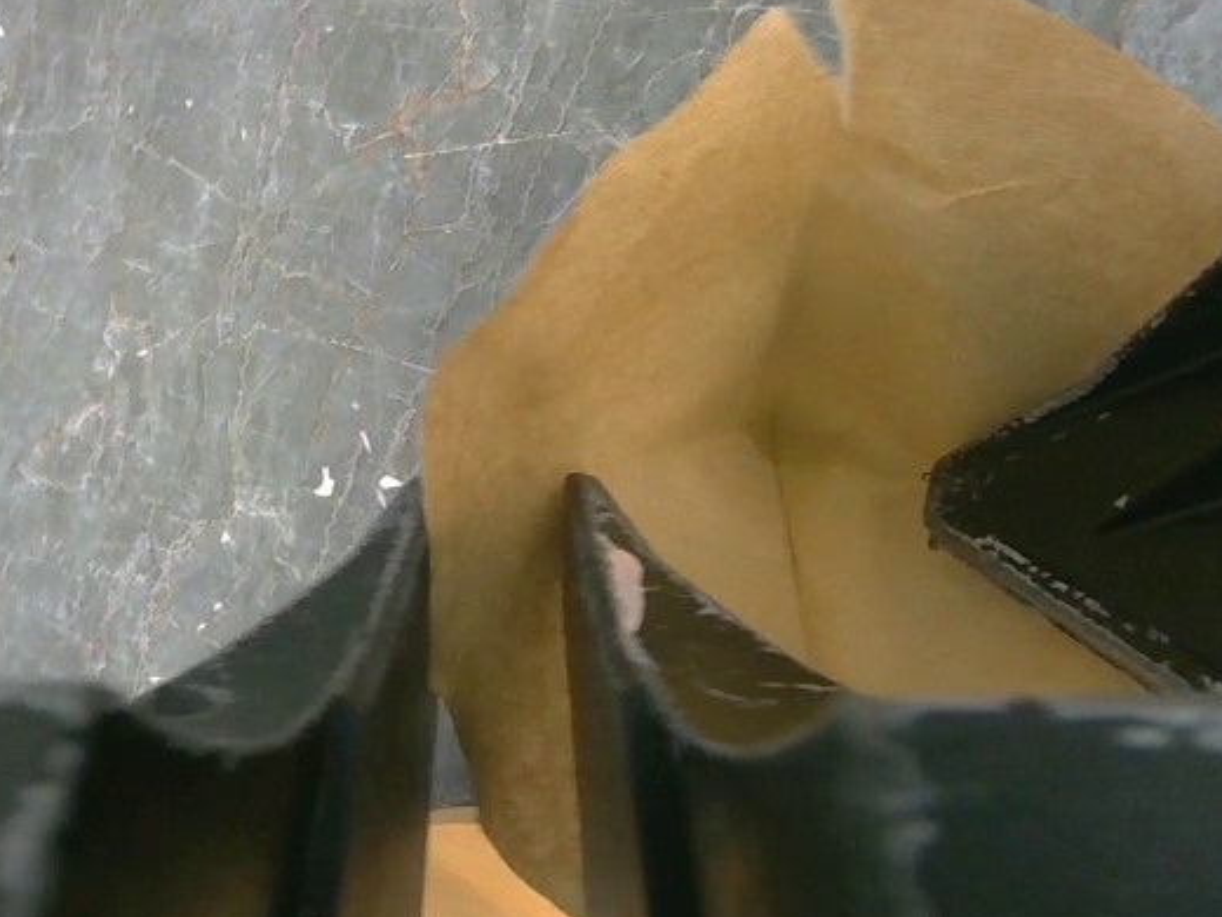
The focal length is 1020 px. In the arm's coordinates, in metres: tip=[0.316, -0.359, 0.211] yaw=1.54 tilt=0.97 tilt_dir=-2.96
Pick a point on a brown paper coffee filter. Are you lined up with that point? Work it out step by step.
Brown paper coffee filter: at (868, 250)
Where the gripper would land if it went straight down: (677, 457)
Gap right in the image: about 0.053 m
Gap up in the image: about 0.036 m
Image right, in the arm's axes = (cos(yaw), sin(yaw)) = (cos(1.54), sin(1.54)) = (0.031, 1.000)
Image up, in the arm's axes = (-sin(yaw), cos(yaw)) = (-1.000, 0.031)
Move = gap right * image right + gap up * image up = 0.053 * (0.031, 1.000) + 0.036 * (-1.000, 0.031) = (-0.034, 0.054) m
New position = tip + move = (0.316, -0.359) + (-0.034, 0.054) = (0.282, -0.305) m
Length of the move = sqrt((-0.034)^2 + 0.054^2) = 0.064 m
Lined up (within 0.02 m)? 0.064 >= 0.02, so no
